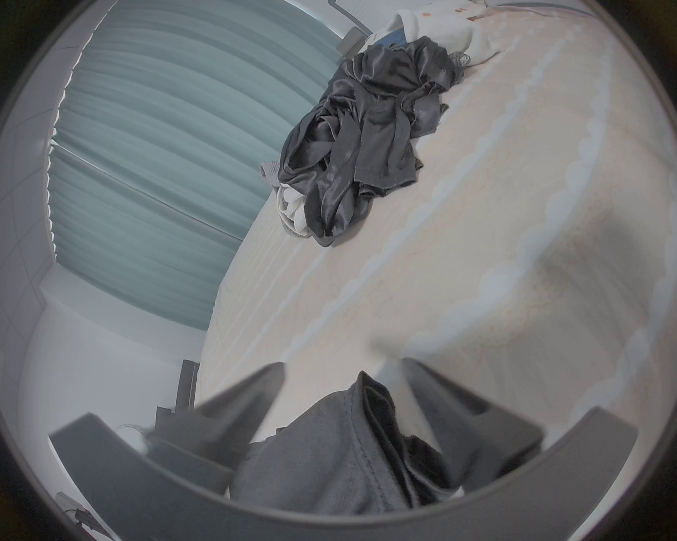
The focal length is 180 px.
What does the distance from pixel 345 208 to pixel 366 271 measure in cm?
6.8

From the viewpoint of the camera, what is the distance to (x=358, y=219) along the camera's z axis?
0.604ft

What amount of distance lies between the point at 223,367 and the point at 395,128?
62.1 cm

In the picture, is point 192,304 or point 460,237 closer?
point 460,237

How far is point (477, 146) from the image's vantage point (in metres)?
0.106

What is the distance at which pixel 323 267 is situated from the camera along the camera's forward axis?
0.685ft

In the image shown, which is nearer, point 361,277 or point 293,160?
point 361,277

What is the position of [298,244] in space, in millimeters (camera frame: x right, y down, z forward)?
(-65, -43, 295)

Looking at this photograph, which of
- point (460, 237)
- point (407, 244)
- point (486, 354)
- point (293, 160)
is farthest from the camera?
point (293, 160)

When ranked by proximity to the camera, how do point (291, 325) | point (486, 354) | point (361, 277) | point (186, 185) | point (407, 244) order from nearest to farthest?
point (486, 354) < point (407, 244) < point (361, 277) < point (291, 325) < point (186, 185)

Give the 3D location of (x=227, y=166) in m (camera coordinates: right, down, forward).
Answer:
(-0.802, -0.757, 1.090)

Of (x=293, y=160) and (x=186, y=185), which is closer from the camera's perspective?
(x=293, y=160)

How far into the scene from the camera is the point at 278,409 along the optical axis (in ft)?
0.557

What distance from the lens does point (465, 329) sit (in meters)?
0.081

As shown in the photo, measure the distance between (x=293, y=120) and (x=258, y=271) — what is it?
1182mm

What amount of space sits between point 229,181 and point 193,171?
0.979 feet

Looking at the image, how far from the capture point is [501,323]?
0.224 ft

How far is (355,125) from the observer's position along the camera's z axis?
173mm

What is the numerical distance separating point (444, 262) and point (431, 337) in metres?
0.046

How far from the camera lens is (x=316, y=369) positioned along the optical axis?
153 millimetres

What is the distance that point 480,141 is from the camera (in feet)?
0.345

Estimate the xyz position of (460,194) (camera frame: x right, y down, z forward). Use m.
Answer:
(0.086, -0.054, 0.109)

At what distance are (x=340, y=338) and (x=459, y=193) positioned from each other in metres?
0.144
